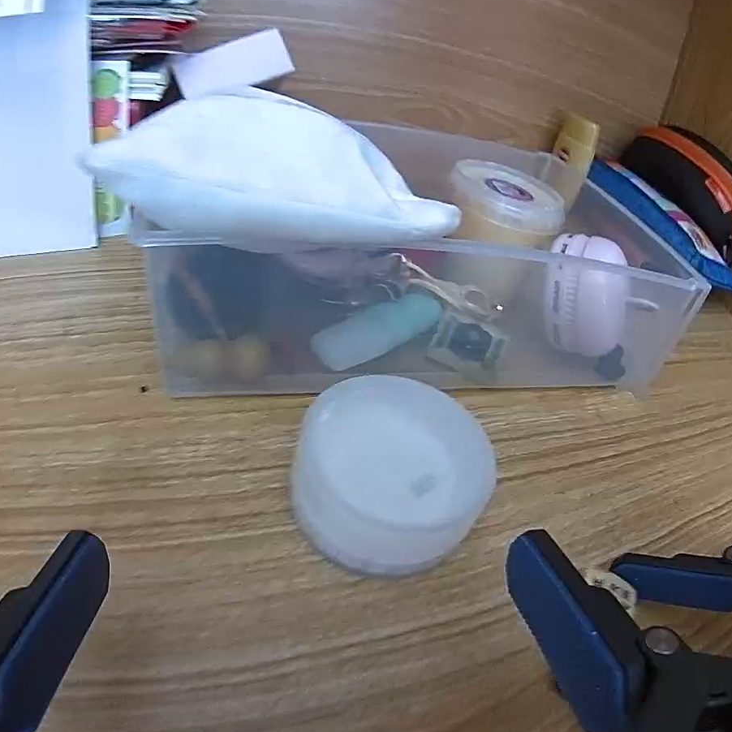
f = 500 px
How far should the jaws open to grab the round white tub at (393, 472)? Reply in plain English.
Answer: The physical width of the round white tub at (393, 472) comes out to 6.0cm.
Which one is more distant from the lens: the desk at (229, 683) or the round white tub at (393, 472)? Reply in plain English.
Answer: Of the two, the desk at (229, 683) and the round white tub at (393, 472), the farther is the round white tub.
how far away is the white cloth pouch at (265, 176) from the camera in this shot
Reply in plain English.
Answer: In this image, the depth of the white cloth pouch at (265, 176) is roughly 12.9cm.
